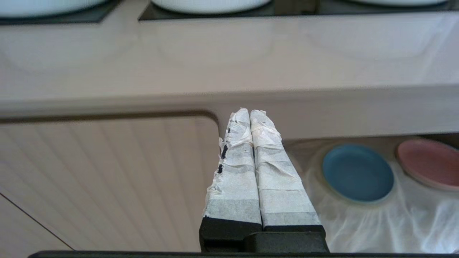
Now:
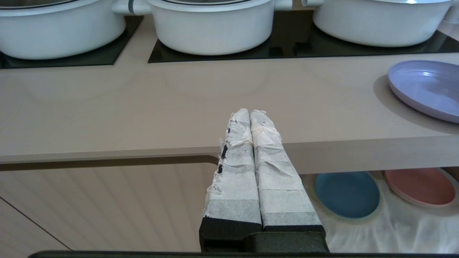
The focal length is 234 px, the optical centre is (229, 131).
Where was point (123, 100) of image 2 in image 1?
[108, 52]
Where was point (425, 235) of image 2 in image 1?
[443, 220]
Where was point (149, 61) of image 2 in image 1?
[140, 18]
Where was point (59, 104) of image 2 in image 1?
[33, 56]
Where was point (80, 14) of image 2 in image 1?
out of view
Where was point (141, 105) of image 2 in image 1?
[127, 56]
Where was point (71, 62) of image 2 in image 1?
[53, 20]
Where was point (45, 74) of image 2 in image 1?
[21, 30]
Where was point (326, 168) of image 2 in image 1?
[343, 128]
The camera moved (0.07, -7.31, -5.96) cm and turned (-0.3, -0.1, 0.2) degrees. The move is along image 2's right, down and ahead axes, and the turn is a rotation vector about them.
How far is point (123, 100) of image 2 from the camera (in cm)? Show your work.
Same point in image 1: (108, 52)
Lens distortion: small
With the camera's turn undone = (108, 52) rotated by (0.3, 0.1, -0.2) degrees = (108, 51)
Parallax in y = 51 − 100 = -49 px
Pixels from centre = 51 − 131 = -80 px
Depth = (focal length × move down − pixels from centre × move ahead) ÷ parallax = (234 × (-7.31) − (-80) × (-5.96)) ÷ (-49) = (-1710.54 − 476.8) ÷ (-49) = -2187.34 ÷ (-49) = 44.6 cm
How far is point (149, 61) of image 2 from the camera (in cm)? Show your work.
Same point in image 1: (140, 18)
Lens distortion: small
With the camera's turn undone = (140, 18) rotated by (0.3, 0.1, -0.2) degrees = (140, 17)
Parallax in y = 17 − 61 = -44 px
Pixels from centre = 17 − 131 = -114 px
Depth = (focal length × move down − pixels from centre × move ahead) ÷ parallax = (234 × (-7.31) − (-114) × (-5.96)) ÷ (-44) = (-1710.54 − 679.44) ÷ (-44) = -2389.98 ÷ (-44) = 54.3 cm
